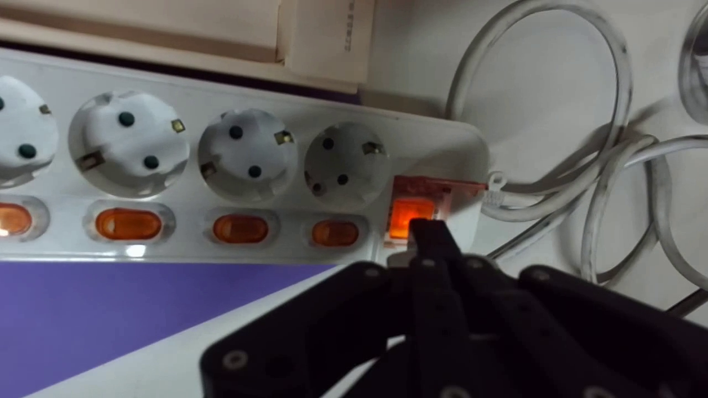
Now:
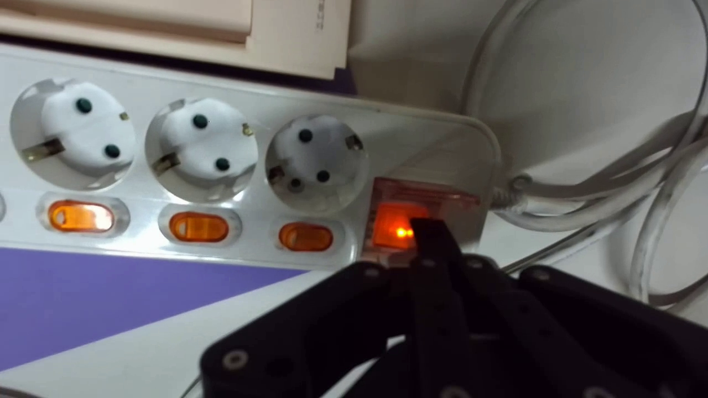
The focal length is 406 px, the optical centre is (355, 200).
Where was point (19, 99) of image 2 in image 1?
[79, 110]
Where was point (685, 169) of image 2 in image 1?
[614, 165]
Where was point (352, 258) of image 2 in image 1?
[373, 251]
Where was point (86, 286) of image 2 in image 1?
[100, 304]
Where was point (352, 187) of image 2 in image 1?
[372, 186]
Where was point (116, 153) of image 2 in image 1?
[155, 164]
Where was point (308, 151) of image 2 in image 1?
[331, 156]
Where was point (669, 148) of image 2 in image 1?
[596, 152]
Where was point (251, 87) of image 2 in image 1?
[295, 99]
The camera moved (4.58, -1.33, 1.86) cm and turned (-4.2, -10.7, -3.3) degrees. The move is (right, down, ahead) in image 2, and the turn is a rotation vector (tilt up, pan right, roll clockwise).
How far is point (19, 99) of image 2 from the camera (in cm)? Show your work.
In image 1: (79, 110)
Lens distortion: small
With the camera's turn undone = (79, 110) rotated by (4.2, 10.7, 3.3) degrees = (180, 76)
Parallax in x = 180 - 19 = 161 px
Pixels from centre = 180 - 355 = -175 px
Depth = (focal length × move right - pixels from centre × move ahead) / parallax = (406 × 4.58 - (-175) × 1.86) / 161 = (1859.48 - (-325.5)) / 161 = 2184.98 / 161 = 13.6 cm
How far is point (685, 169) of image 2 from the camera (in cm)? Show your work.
In image 1: (614, 165)
Lens distortion: small
With the camera's turn undone = (614, 165) rotated by (4.2, 10.7, 3.3) degrees = (743, 147)
Parallax in x = 743 - 685 = 58 px
Pixels from centre = 743 - 355 = 388 px
Depth = (focal length × move right - pixels from centre × move ahead) / parallax = (406 × 4.58 - 388 × 1.86) / 58 = (1859.48 - 721.68) / 58 = 1137.8 / 58 = 19.6 cm
